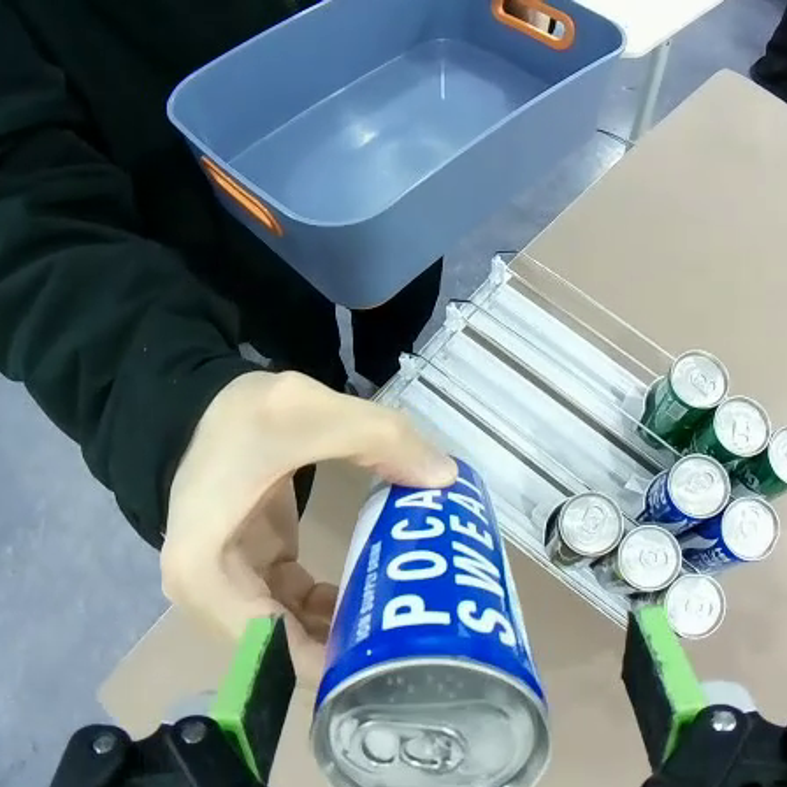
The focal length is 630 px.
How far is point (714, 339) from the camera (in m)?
0.66
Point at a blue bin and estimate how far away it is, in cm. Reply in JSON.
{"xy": [364, 130], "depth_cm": 45.1}
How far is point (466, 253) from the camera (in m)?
1.78
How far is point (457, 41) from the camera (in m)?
0.48
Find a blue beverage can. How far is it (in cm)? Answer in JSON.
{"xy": [689, 492], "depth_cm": 47.0}
